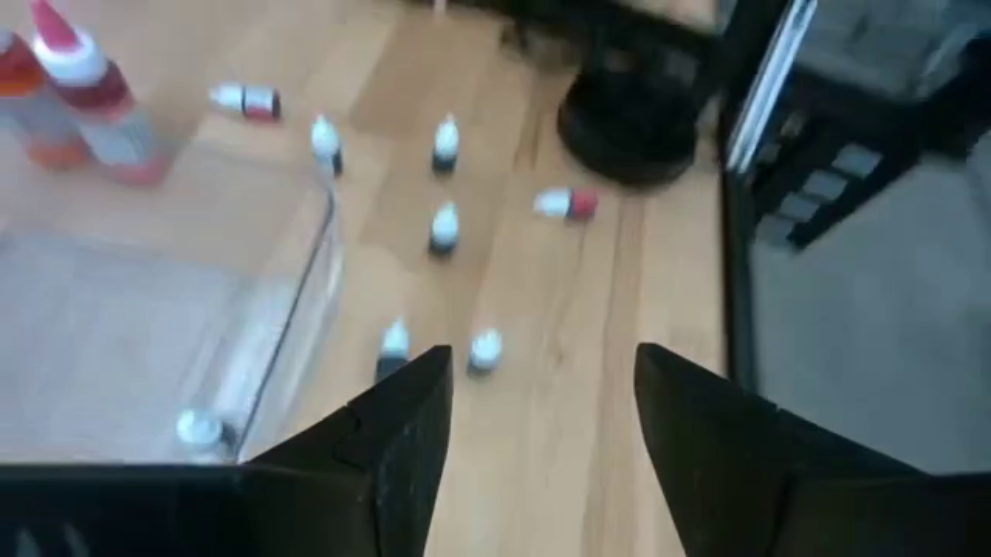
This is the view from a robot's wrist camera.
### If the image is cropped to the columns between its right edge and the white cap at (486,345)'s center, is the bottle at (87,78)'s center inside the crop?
No

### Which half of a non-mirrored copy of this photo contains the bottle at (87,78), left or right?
Left

